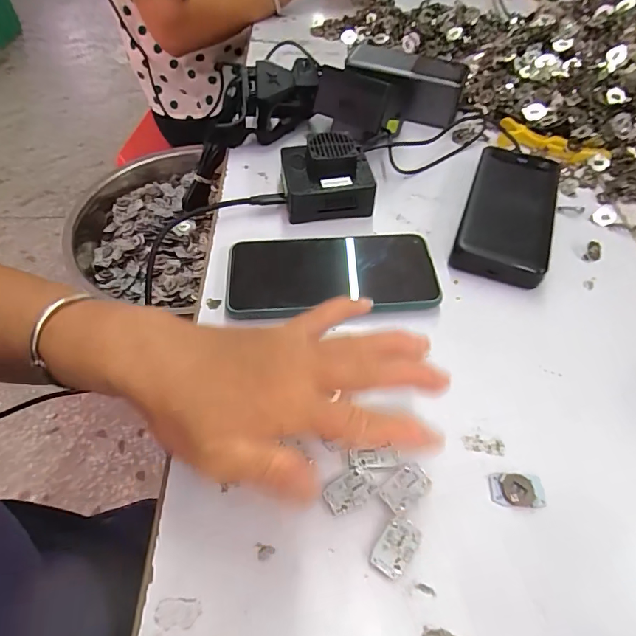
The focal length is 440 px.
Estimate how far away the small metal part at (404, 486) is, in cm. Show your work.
Opposite edges: (385, 503), (424, 471)
Actual size across the line of sight ~ 2.9 cm
Apparent size = sqrt((424 - 385)**2 + (503 - 471)**2) = 50 px
Depth = focal length * actual size / apparent size = 440 * 2.9 / 50 = 25.5 cm
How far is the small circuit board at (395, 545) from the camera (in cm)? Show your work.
Opposite edges: (411, 522), (379, 572)
Actual size across the line of sight ~ 3.2 cm
Apparent size = sqrt((411 - 379)**2 + (572 - 522)**2) = 59 px
Depth = focal length * actual size / apparent size = 440 * 3.2 / 59 = 23.9 cm
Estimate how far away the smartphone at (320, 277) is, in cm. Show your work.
Opposite edges: (226, 284), (435, 272)
Actual size across the line of sight ~ 16.6 cm
Apparent size = sqrt((435 - 226)**2 + (284 - 272)**2) = 209 px
Depth = focal length * actual size / apparent size = 440 * 16.6 / 209 = 34.9 cm
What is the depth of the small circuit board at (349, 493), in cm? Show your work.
Opposite edges: (325, 503), (373, 479)
Actual size across the line of sight ~ 3.1 cm
Apparent size = sqrt((373 - 325)**2 + (503 - 479)**2) = 54 px
Depth = focal length * actual size / apparent size = 440 * 3.1 / 54 = 25.3 cm
